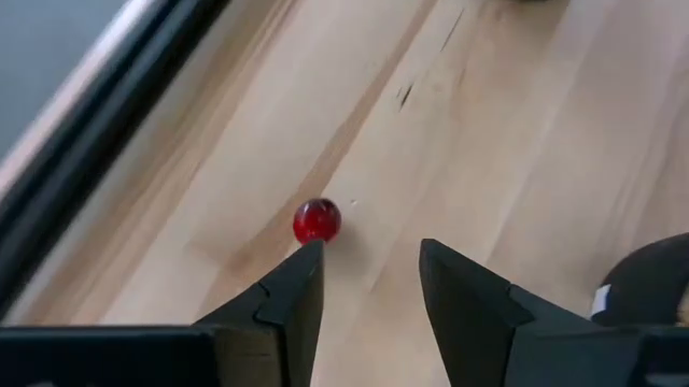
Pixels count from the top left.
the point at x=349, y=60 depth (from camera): 189 mm
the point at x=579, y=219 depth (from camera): 183 mm
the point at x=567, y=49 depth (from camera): 197 mm
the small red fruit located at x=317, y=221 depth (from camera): 157 mm
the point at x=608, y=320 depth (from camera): 157 mm
